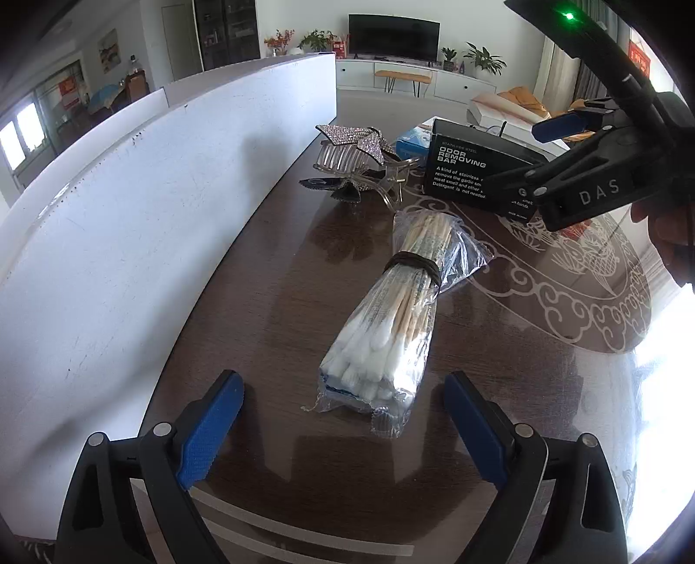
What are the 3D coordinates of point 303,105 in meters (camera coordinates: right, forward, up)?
(-0.036, 0.208, 0.191)

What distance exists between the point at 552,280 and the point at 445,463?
15.2 cm

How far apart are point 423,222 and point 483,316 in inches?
2.50

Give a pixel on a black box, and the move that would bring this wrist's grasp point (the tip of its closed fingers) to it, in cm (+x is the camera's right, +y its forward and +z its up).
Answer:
(473, 173), offset (9.9, 3.4, 13.0)

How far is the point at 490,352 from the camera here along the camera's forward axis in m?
0.126

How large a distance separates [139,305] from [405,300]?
0.118m

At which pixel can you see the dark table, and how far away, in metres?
[269, 277], 0.154 metres

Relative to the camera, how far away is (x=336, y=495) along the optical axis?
9.1 cm

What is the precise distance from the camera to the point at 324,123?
0.280 metres

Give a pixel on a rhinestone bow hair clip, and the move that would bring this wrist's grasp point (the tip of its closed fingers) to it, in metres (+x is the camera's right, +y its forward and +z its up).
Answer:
(354, 143), offset (0.009, 0.011, 0.130)

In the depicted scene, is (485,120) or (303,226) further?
(485,120)

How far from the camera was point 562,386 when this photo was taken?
0.110 meters

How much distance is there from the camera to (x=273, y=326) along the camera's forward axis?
137 millimetres

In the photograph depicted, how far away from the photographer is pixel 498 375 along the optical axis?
118 millimetres

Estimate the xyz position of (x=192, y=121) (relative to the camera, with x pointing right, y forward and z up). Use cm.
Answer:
(-7.2, 9.4, 8.8)

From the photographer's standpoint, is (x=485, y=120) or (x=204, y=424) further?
(x=485, y=120)

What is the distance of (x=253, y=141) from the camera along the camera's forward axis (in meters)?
0.155

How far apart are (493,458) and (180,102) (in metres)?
0.194

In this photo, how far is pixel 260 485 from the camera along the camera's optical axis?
9.3 cm

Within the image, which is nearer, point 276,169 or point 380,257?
point 380,257
